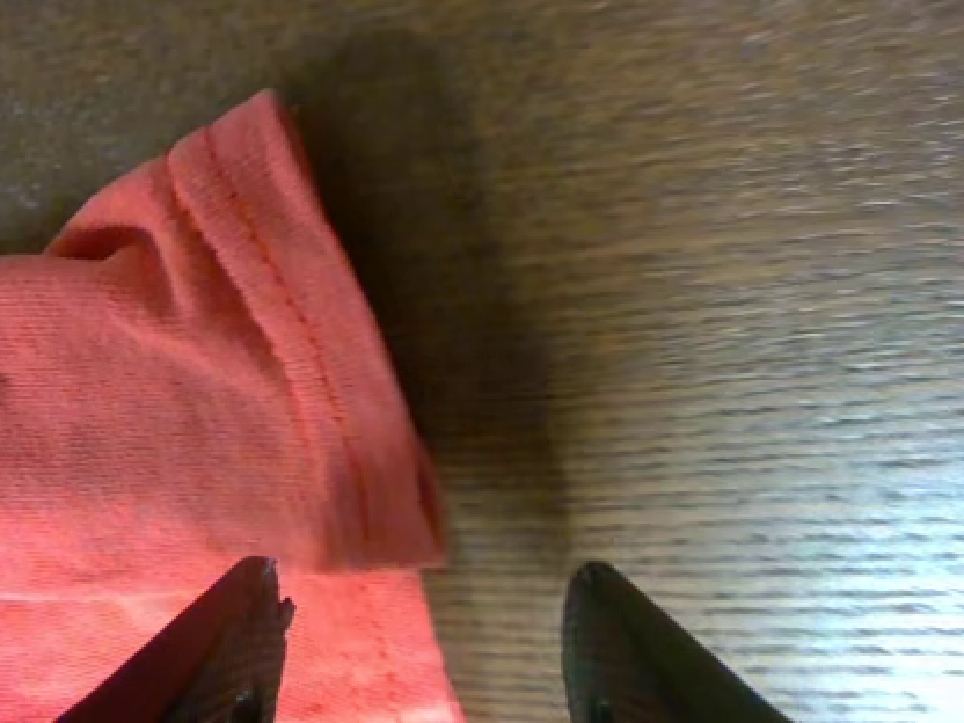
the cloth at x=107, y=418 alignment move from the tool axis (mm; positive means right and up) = -46, 13
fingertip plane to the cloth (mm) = 21
